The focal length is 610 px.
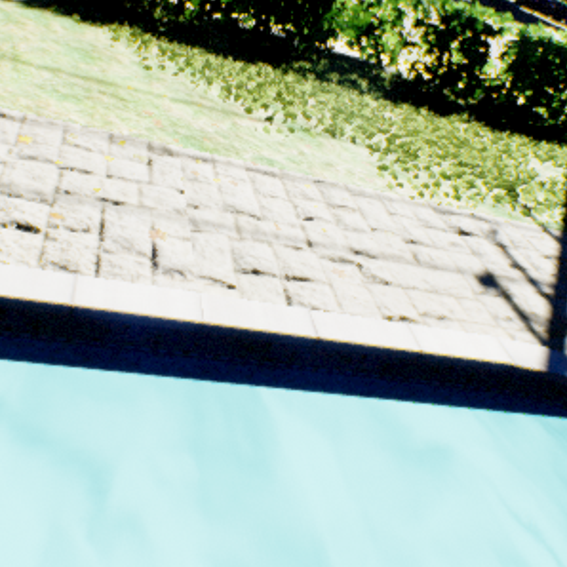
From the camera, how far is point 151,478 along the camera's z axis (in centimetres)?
501

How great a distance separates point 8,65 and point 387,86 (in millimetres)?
7098

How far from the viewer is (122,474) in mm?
4916

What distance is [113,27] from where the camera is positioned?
8.29 metres

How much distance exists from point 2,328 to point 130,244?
3.50 ft

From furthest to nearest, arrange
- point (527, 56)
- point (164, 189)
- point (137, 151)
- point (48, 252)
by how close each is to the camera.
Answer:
point (527, 56), point (137, 151), point (164, 189), point (48, 252)

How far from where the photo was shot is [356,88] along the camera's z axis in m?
10.1

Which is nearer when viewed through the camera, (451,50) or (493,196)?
(493,196)

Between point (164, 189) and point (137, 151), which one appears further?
point (137, 151)

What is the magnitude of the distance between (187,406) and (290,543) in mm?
2126

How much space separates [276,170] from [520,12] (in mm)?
36367

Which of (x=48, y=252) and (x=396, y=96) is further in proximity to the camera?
(x=396, y=96)

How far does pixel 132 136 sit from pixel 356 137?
336 cm

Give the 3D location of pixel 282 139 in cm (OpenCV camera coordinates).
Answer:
(-2, -176, 719)

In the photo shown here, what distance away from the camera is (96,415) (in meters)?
4.45

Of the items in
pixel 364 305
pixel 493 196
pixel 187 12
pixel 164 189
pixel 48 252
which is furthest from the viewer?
pixel 187 12

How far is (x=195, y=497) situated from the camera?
528cm

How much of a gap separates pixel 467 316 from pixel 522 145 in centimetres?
664

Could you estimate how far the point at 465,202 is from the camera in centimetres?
758

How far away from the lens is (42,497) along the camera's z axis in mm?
4887

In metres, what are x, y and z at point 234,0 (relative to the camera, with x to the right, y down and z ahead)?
(-0.84, -4.93, 9.89)

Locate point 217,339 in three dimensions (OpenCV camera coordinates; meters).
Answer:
(-0.45, 0.35, 4.24)

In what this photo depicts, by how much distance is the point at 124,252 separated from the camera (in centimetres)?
439
